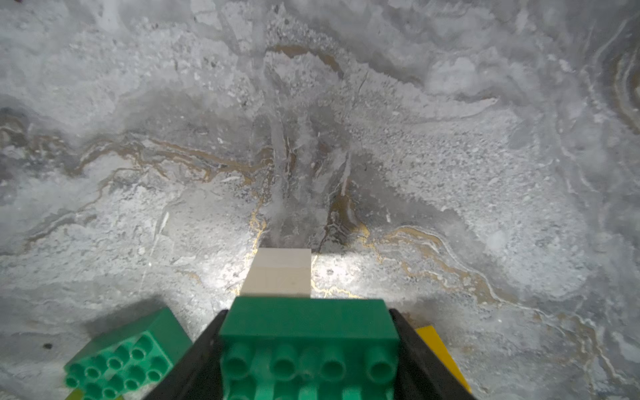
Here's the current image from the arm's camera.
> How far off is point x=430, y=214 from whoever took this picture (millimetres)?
120 mm
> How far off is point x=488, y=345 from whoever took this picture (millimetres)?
143 mm
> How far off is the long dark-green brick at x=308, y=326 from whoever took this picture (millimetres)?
72 mm
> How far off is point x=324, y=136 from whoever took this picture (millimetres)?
110 mm
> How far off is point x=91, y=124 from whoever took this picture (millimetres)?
107 mm
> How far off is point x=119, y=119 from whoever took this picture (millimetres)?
107 mm
